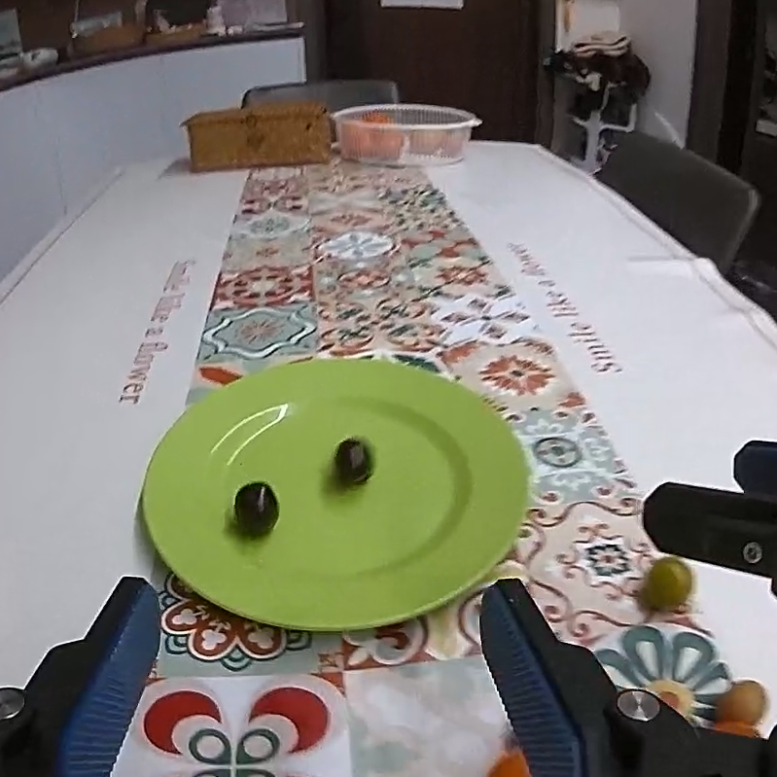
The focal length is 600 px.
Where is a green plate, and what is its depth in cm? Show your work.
Pixel: (424, 541)
Edges: (140, 495), (531, 495)
Size in pixels = 531 - 140 = 391 px
Real size ≈ 21.7 cm
Distance from the camera = focal length × real size / size in pixels = 600 × 21.7 / 391 = 33.3 cm
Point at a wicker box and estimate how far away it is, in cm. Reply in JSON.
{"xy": [258, 135], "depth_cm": 94.7}
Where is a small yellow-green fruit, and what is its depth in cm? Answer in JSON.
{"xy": [666, 581], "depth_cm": 25.8}
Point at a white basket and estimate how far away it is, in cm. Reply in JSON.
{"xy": [458, 143], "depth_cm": 93.2}
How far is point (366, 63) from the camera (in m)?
2.050
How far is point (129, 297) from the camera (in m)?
0.584
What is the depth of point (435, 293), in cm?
55.0
